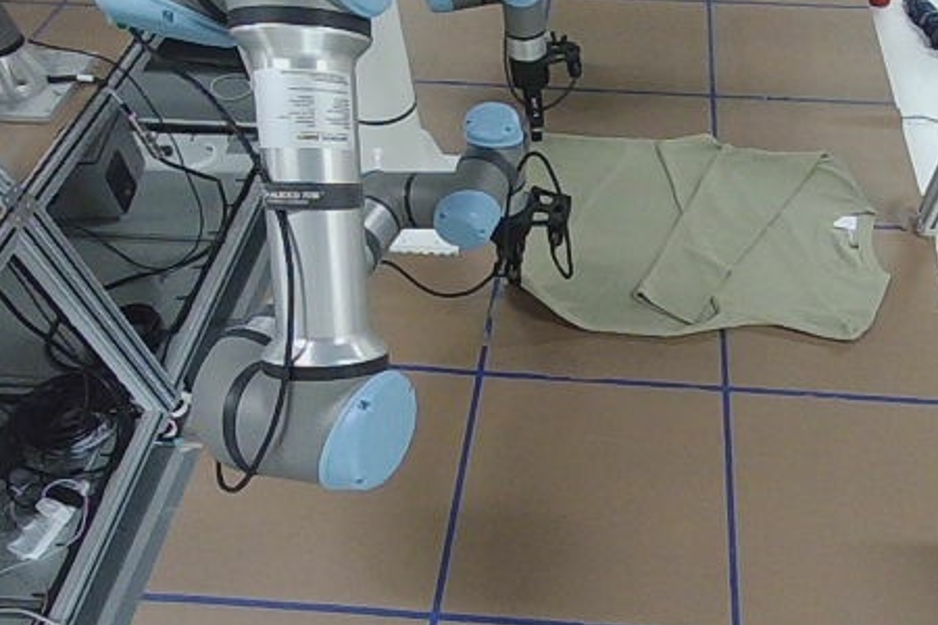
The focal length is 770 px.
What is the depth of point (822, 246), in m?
1.41
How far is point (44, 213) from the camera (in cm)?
161.1
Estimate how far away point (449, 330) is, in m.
1.31
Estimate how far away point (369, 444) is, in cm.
70.7
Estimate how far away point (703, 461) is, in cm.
116.0
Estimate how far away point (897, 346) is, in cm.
129.1
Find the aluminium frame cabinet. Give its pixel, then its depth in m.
(73, 355), 2.102 m
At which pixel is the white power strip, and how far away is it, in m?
(42, 532), 1.859 m
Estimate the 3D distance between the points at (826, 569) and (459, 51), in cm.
142.8
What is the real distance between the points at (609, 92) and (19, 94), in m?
1.30
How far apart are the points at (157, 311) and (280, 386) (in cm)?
188.1
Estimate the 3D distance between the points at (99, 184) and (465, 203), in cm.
204.8
